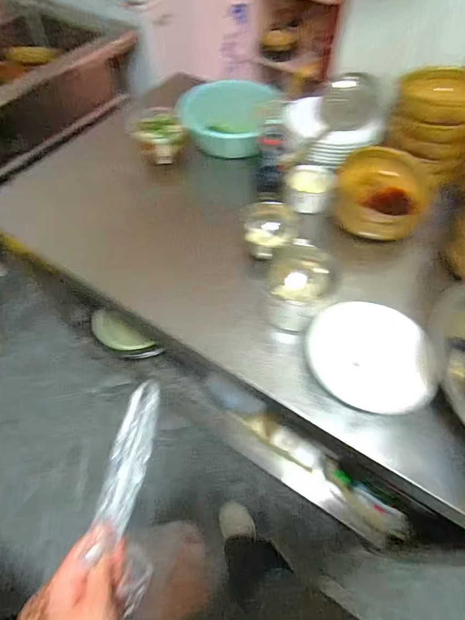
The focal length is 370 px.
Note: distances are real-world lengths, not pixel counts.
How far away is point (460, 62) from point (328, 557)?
53.12 inches

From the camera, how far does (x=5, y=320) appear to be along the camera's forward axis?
172.9 cm

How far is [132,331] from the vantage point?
1234 mm

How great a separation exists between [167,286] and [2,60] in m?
1.19

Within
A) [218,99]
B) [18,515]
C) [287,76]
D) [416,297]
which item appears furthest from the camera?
[287,76]

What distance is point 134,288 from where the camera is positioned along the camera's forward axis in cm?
116.5

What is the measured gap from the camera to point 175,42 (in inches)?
64.00

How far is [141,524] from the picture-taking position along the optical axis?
1.16 meters

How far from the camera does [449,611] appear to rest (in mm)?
1083

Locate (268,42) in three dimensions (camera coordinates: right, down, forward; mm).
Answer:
(192, -1429, 1964)

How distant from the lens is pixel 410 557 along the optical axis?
3.773 ft

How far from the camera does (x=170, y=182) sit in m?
1.03

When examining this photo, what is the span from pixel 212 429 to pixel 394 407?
2.424ft

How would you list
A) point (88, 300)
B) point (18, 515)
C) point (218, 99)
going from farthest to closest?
point (18, 515) > point (88, 300) > point (218, 99)

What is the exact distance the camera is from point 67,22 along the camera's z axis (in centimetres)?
147.8

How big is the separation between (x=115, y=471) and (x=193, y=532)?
3.384 ft

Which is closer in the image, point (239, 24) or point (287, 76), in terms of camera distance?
point (239, 24)

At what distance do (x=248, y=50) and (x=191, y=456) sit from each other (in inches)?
79.51

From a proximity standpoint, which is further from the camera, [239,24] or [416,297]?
[239,24]

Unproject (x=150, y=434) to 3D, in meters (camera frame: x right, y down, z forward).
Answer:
(-0.079, 0.120, 0.358)

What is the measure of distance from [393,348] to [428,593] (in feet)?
3.16

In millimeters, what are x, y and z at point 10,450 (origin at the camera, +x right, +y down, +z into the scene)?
(-804, 508, 1343)

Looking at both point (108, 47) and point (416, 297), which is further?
point (108, 47)
